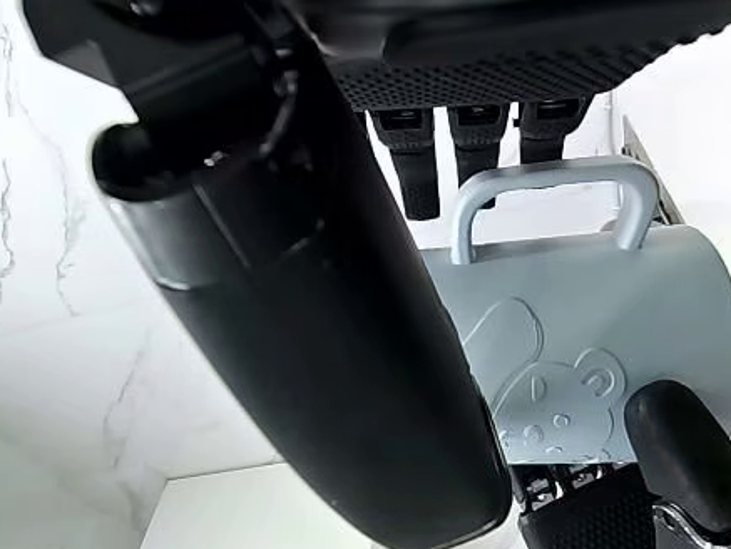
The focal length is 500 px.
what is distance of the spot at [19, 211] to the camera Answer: about 36.8 inches
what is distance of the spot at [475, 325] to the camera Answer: about 5.5 inches
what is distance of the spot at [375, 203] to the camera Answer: about 2.6 inches
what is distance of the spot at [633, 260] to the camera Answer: about 5.1 inches
